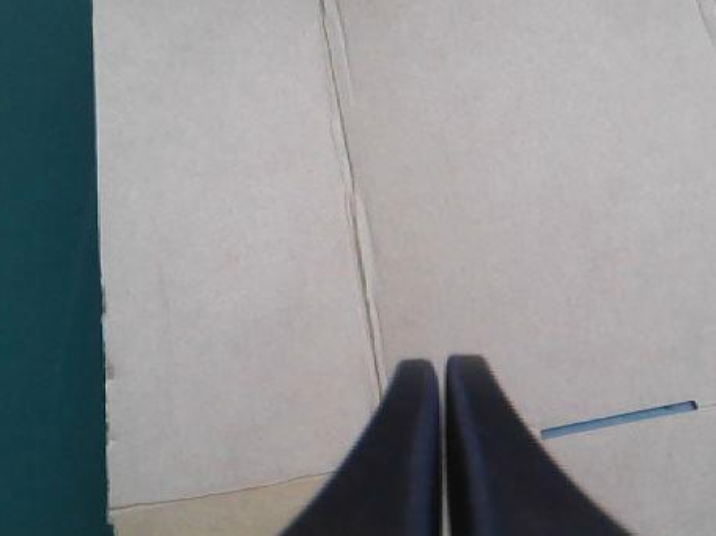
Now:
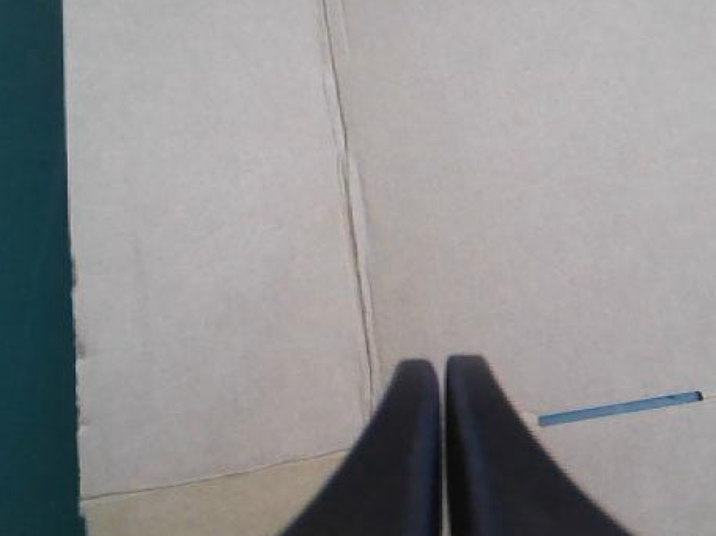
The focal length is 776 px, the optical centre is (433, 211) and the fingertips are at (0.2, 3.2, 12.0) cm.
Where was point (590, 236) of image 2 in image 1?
[584, 259]
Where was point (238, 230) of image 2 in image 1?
[254, 261]
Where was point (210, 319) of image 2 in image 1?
[228, 343]
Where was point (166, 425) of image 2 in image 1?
[188, 441]
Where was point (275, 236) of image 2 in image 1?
[288, 266]
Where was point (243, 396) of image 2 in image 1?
[259, 415]
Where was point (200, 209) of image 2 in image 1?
[219, 243]
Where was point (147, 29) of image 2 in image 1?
[169, 82]
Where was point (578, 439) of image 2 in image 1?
[579, 450]
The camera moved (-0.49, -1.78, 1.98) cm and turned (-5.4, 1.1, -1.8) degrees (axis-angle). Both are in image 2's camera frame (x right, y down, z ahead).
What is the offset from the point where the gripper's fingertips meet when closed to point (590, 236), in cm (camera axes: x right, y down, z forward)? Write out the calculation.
Same point in image 1: (584, 259)
Lens distortion: small
With the camera's turn undone = (584, 259) rotated by (5.4, -1.1, 1.8) degrees = (568, 190)
Parallax in y = 190 - 236 = -46 px
Pixels from centre = 190 - 211 = -21 px
Depth = (focal length × move down - pixels from centre × move ahead) / parallax = (776 × (-1.78) - (-21) × 1.98) / (-46) = (-1381.28 - (-41.58)) / (-46) = -1339.7 / (-46) = 29.1 cm
Right of the camera = (x - centre x) × depth / focal length = (590 - 433) × 29.1 / 776 = 5.9 cm
Down from the camera = (y - centre y) × depth / focal length = (236 - 211) × 29.1 / 776 = 0.9 cm
From the fingertips = (right, down, depth) - fingertips = (5.9, 0.9, 29.1) - (0.2, 3.2, 12.0) = (5.7, -2.3, 17.1) cm
Between the fingers? no
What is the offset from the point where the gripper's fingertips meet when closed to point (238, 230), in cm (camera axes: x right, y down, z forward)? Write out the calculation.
Same point in image 1: (254, 261)
Lens distortion: small
With the camera's turn undone = (254, 261) rotated by (5.4, -1.1, 1.8) degrees = (238, 182)
Parallax in y = 182 - 230 = -48 px
Pixels from centre = 182 - 211 = -29 px
Depth = (focal length × move down - pixels from centre × move ahead) / parallax = (776 × (-1.78) - (-29) × 1.98) / (-48) = (-1381.28 - (-57.42)) / (-48) = -1323.86 / (-48) = 27.6 cm
Right of the camera = (x - centre x) × depth / focal length = (238 - 433) × 27.6 / 776 = -6.9 cm
Down from the camera = (y - centre y) × depth / focal length = (230 - 211) × 27.6 / 776 = 0.7 cm
From the fingertips = (right, down, depth) - fingertips = (-6.9, 0.7, 27.6) - (0.2, 3.2, 12.0) = (-7.1, -2.5, 15.6) cm
Between the fingers? no
